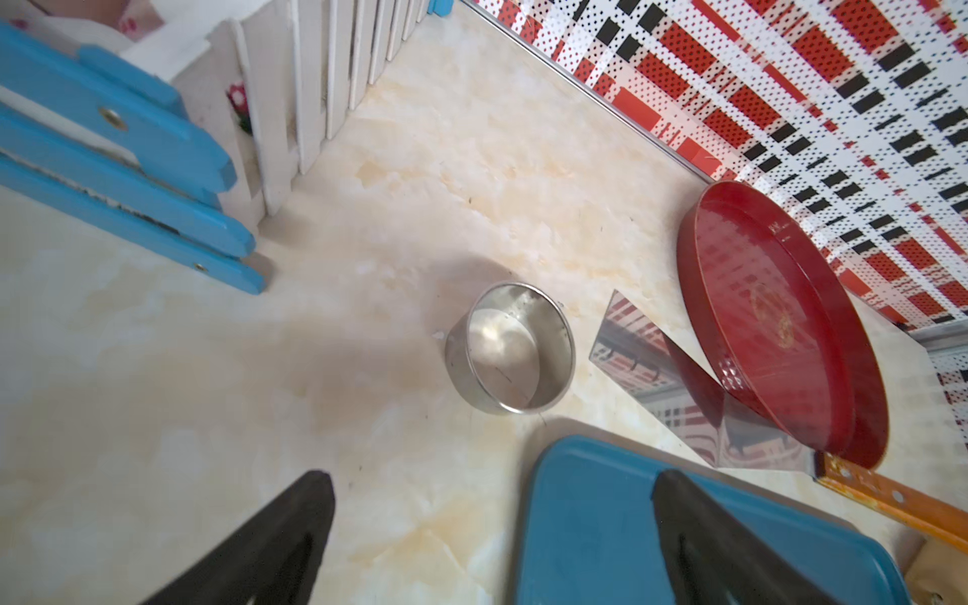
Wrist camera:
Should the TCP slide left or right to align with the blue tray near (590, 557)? right
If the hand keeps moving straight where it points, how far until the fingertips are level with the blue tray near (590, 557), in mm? 49 mm
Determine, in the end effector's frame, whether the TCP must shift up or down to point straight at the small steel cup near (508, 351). down
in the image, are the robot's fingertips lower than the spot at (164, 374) yes
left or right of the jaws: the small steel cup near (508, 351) right
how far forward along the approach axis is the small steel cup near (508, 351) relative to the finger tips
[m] 0.123 m
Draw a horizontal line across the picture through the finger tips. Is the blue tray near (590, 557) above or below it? below
